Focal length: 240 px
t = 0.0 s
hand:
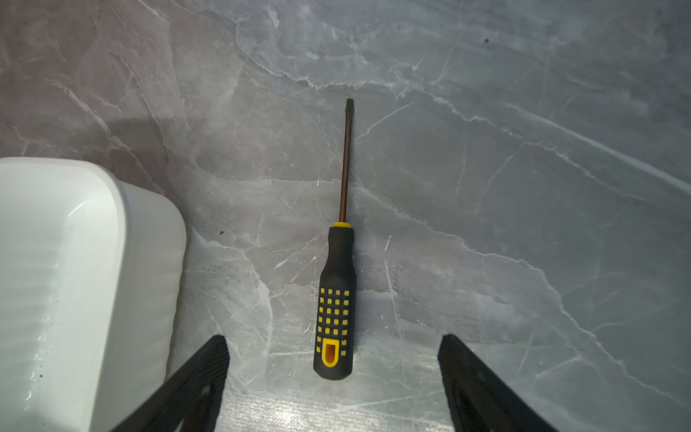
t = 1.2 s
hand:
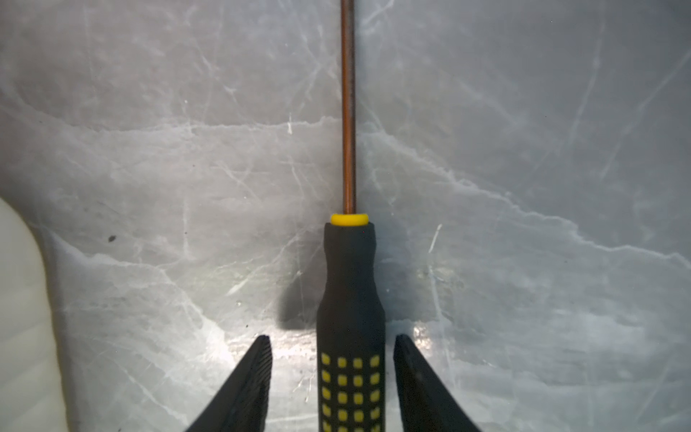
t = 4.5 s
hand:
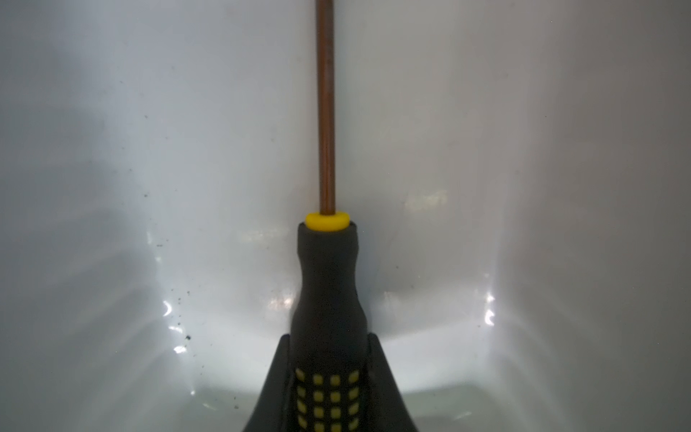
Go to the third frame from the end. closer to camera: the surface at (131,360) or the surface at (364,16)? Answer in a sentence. Comparing the surface at (131,360) with the surface at (364,16), the nearer to the camera is the surface at (131,360).
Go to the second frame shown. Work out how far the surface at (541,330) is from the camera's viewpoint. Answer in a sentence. Measured from the camera, the surface at (541,330) is 10cm away.
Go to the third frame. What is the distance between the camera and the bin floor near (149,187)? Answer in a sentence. The depth of the bin floor near (149,187) is 8cm.
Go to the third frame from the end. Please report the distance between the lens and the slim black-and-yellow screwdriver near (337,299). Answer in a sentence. The slim black-and-yellow screwdriver near (337,299) sits 16cm from the camera.
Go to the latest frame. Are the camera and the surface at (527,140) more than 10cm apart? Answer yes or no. No
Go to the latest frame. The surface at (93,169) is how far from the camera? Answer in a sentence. In camera coordinates, the surface at (93,169) has a depth of 8cm.
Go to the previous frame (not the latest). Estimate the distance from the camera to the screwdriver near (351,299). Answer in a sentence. The picture puts the screwdriver near (351,299) at a depth of 8cm.
